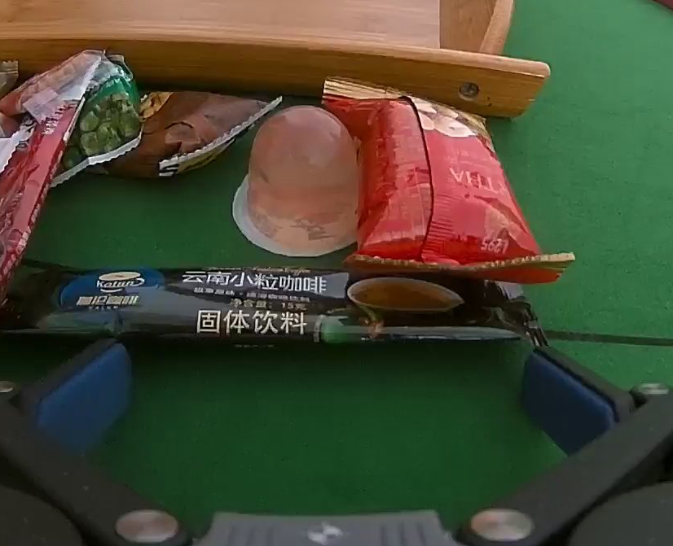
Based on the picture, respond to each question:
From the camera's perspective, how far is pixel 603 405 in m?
0.097

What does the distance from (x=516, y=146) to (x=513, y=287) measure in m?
0.086

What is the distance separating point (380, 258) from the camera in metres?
0.160

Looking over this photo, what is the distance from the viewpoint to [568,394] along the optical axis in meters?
0.112

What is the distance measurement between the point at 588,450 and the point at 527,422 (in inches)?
3.42

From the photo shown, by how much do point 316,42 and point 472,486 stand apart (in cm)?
17.6

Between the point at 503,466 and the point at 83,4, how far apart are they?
1.057ft

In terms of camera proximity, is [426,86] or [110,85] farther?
[426,86]

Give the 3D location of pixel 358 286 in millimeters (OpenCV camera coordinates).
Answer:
(6, 4, 175)

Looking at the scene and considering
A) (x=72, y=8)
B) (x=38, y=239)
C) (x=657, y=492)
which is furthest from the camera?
(x=72, y=8)

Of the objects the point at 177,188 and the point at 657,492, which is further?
the point at 177,188

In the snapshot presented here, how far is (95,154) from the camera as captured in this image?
0.206 meters

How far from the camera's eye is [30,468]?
6.6 cm

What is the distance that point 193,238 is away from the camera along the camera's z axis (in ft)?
0.651

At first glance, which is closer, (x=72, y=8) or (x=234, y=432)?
(x=234, y=432)

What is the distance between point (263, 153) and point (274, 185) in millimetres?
11

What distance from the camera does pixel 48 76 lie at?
203mm

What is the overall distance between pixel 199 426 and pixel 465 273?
8.3 centimetres

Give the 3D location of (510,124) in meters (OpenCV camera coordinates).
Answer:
(0.075, -0.063, 0.249)

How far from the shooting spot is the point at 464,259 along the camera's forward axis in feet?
0.537

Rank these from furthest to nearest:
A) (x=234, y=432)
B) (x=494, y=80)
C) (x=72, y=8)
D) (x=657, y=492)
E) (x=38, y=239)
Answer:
(x=72, y=8) → (x=494, y=80) → (x=38, y=239) → (x=234, y=432) → (x=657, y=492)

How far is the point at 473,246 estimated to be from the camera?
16.2 cm

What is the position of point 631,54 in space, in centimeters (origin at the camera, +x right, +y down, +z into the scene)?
(17.1, -12.2, 30.4)
